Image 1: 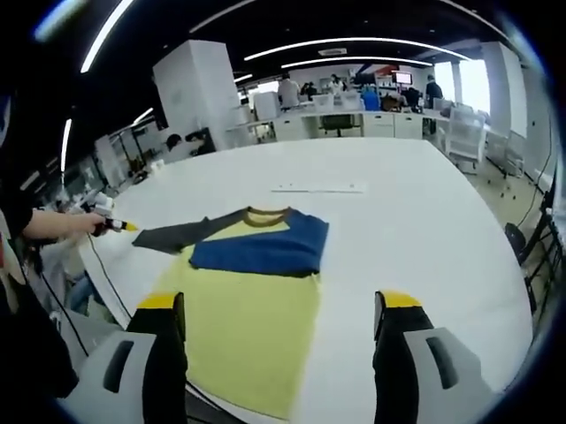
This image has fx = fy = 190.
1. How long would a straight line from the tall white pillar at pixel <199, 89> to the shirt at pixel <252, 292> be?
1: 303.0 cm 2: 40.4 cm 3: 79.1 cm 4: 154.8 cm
1
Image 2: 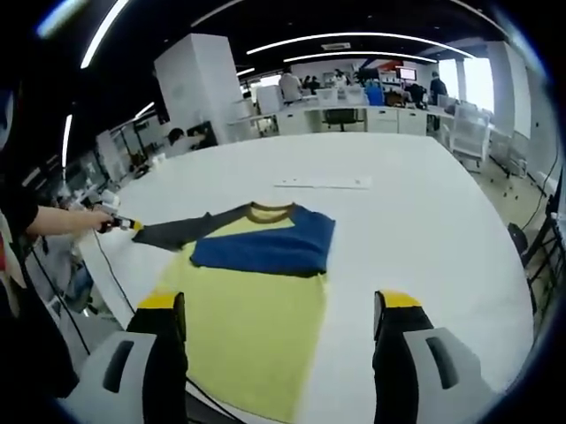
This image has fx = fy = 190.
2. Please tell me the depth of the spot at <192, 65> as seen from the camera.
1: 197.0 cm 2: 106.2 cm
1
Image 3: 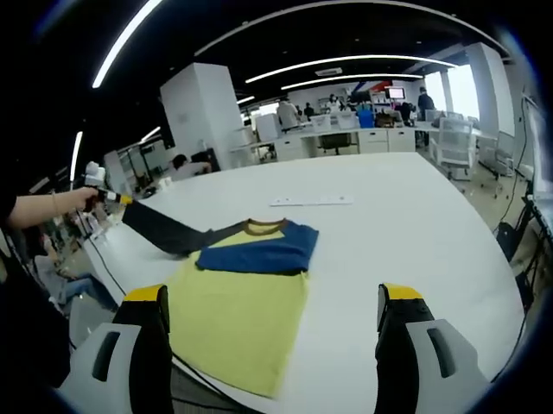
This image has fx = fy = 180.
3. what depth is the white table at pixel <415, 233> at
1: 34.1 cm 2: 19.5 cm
1
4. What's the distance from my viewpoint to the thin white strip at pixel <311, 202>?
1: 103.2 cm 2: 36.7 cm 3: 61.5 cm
3
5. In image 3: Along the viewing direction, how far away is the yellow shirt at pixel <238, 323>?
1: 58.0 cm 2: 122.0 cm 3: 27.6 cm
3
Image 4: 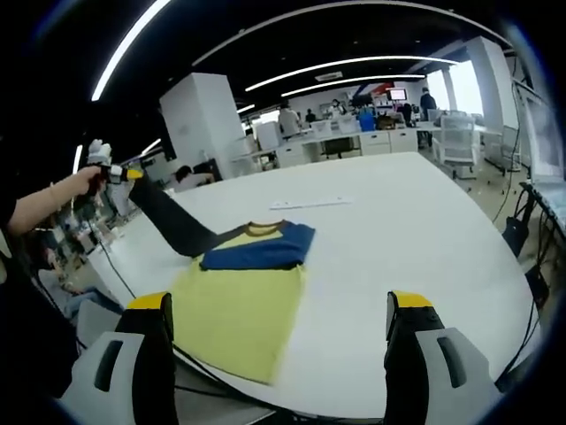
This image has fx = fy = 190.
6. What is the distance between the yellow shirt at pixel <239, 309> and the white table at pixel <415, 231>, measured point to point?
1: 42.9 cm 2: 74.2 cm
1
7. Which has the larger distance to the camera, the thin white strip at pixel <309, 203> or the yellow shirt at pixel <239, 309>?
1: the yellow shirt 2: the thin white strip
2
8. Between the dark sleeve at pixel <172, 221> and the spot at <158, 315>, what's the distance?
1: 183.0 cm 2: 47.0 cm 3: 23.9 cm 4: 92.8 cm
2
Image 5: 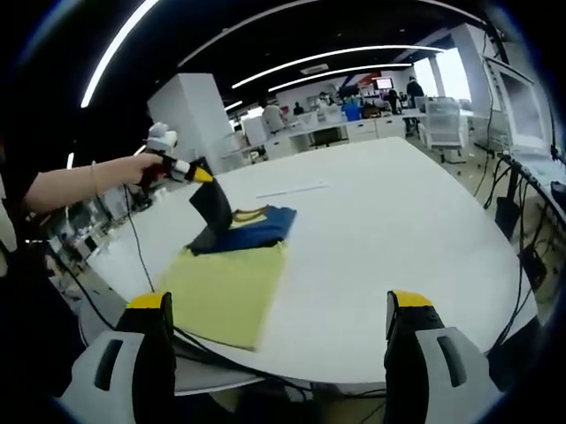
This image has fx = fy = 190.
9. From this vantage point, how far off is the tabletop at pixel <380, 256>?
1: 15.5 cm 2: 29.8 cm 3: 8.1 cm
2
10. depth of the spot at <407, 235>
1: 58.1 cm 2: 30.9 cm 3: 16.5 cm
2
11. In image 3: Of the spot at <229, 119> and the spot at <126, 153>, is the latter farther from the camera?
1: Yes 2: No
1
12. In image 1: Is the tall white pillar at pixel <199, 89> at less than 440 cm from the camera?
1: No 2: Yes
2
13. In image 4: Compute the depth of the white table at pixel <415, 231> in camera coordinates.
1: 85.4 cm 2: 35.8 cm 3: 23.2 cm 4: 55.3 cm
2
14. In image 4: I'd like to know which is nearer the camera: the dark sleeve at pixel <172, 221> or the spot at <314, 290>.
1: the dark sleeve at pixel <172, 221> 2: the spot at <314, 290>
2
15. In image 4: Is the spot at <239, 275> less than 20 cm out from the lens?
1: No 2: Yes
1
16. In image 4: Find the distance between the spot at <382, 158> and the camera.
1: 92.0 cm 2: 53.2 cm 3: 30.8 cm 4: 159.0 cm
1
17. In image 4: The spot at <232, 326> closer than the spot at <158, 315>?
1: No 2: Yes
1
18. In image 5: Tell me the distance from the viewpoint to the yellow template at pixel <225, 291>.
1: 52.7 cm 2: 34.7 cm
2
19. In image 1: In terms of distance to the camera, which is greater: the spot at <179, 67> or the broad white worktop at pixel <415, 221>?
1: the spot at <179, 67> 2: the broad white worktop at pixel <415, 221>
1
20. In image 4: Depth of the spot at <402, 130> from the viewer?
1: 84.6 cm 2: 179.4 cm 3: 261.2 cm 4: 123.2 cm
2
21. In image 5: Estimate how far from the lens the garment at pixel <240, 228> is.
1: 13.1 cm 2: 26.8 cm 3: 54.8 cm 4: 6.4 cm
3
